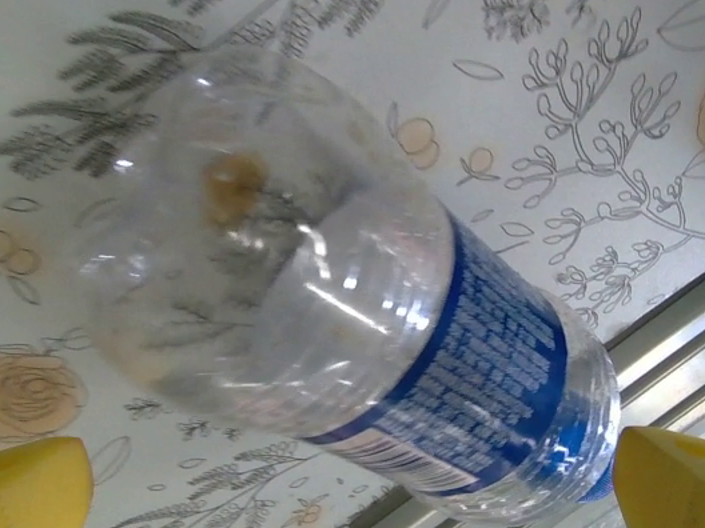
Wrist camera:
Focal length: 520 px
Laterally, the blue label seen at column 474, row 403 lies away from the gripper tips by 1 inch to the right.
